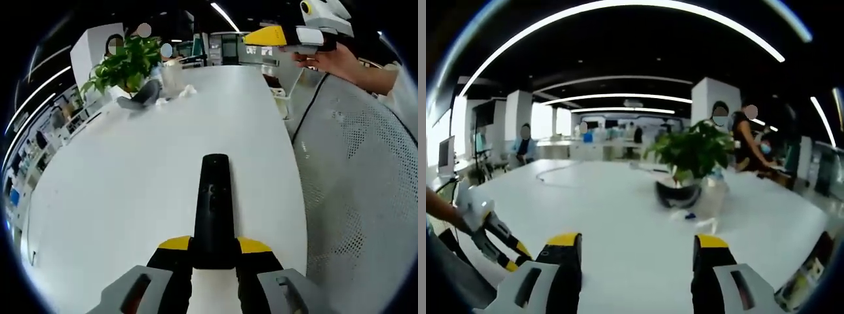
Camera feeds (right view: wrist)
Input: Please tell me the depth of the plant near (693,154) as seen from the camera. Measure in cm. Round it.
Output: 46 cm
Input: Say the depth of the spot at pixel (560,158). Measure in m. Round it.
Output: 3.31 m
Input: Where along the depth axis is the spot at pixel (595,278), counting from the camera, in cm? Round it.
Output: 20 cm
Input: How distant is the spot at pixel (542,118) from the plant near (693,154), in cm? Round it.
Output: 576 cm
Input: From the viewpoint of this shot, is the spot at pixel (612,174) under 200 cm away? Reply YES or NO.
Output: YES
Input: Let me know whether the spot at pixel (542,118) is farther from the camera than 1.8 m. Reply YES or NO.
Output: YES
